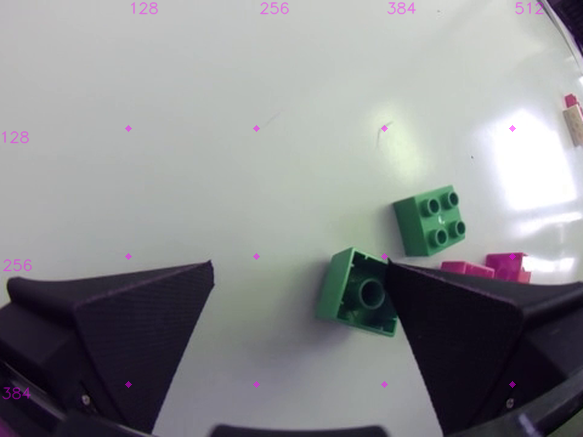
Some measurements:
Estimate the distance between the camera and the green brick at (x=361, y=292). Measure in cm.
approximately 11.4 cm
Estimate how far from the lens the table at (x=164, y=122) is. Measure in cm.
approximately 11.7 cm
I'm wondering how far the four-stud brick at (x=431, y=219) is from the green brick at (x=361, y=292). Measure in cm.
approximately 5.1 cm
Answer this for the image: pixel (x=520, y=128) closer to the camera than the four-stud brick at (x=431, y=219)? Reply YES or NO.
NO
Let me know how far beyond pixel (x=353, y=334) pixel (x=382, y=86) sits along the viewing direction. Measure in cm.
approximately 2.0 cm
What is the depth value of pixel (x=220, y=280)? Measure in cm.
approximately 11.7 cm
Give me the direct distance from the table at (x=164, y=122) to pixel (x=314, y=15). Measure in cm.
approximately 11.8 cm
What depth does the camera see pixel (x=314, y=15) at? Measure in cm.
approximately 14.4 cm
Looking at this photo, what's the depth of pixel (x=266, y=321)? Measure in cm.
approximately 11.9 cm
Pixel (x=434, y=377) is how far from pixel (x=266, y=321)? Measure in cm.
approximately 7.5 cm
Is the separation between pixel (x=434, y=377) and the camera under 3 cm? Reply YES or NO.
NO
